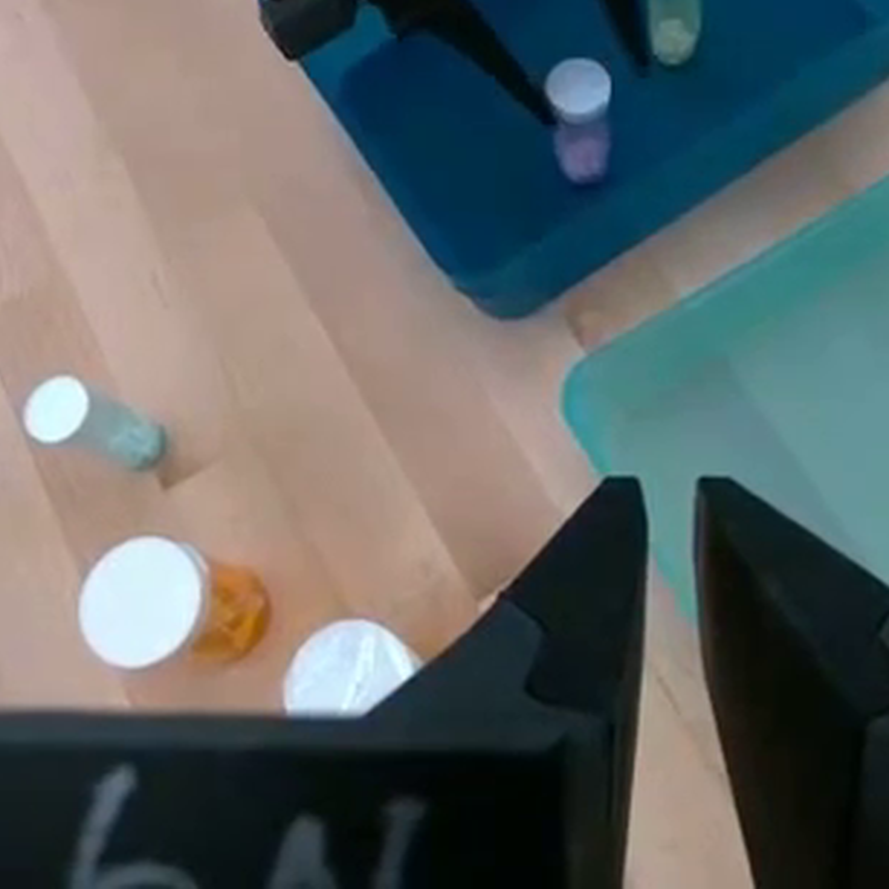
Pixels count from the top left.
Centring the white cap at pixel x=146, y=580 horizontally in the frame: does it need to travel right or left?
Answer:
right
width of the white cap at pixel x=146, y=580 less than 6 cm?
Answer:
yes
